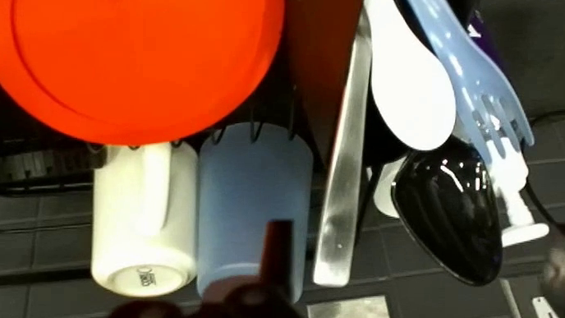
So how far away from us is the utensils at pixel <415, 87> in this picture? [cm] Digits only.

26.4

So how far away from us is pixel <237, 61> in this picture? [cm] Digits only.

35.5

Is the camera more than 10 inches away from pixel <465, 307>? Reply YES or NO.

YES

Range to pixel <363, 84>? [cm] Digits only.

26.9

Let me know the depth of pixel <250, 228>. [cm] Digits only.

39.5

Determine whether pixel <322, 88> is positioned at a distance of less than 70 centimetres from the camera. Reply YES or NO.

YES

